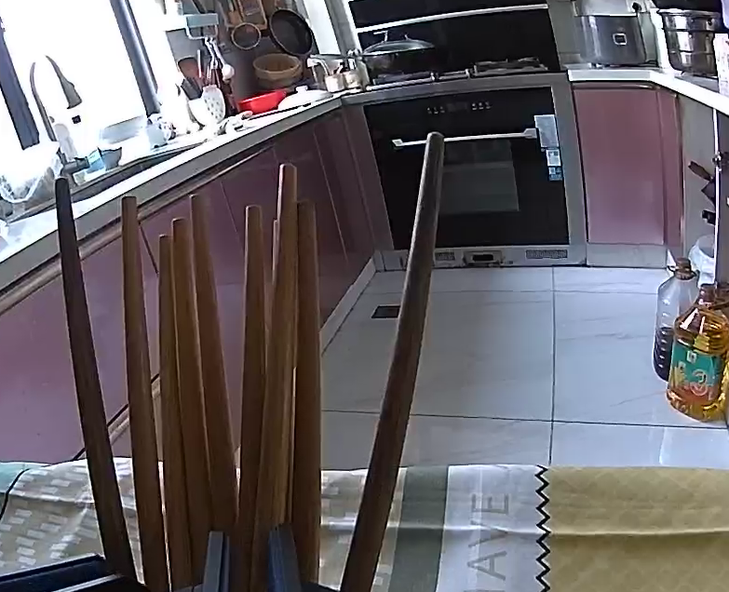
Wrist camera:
Estimate how far from the lens the oil bottle seen at [697, 370] is. Measure in cm. Just the number. 131
Between the surface at [126, 110] and the surface at [357, 384], what's closest to the camera? surface at [357, 384]
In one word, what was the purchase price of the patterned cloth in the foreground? Unknown
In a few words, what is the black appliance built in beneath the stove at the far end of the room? A built-in oven-like appliance
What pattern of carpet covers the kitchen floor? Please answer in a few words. No carpet; the floor is tiled.
Can you tell how far the surface at [168, 78] is from the camera? Measure in cm. Just the number. 218
